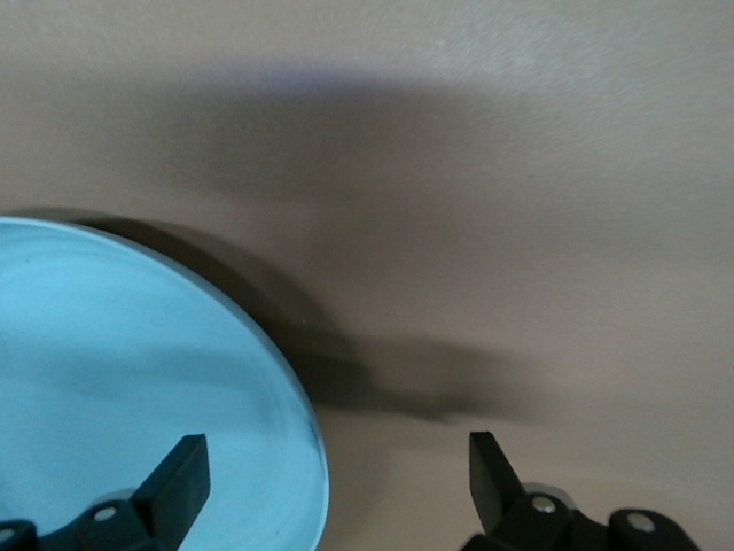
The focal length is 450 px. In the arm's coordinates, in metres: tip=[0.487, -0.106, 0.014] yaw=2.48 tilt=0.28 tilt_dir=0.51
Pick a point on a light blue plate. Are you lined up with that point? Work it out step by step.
Light blue plate: pixel (129, 356)
Going straight down, the gripper lands at: (347, 407)
Offset right in the image ≈ -0.087 m
Offset up in the image ≈ 0.022 m
Image right, in the arm's axes = (cos(yaw), sin(yaw)) = (cos(2.48), sin(2.48)) = (-0.789, 0.614)
Image up, in the arm's axes = (-sin(yaw), cos(yaw)) = (-0.614, -0.789)
Move = offset right · image right + offset up · image up = -0.087 · (-0.789, 0.614) + 0.022 · (-0.614, -0.789) = (0.055, -0.071) m
Goal = tip + move = (0.487, -0.106) + (0.055, -0.071) = (0.542, -0.177) m
Distance to move = √(0.055² + (-0.071)²) = 0.090 m
Lined up (within 0.02 m)? 0.090 ≥ 0.02, so no
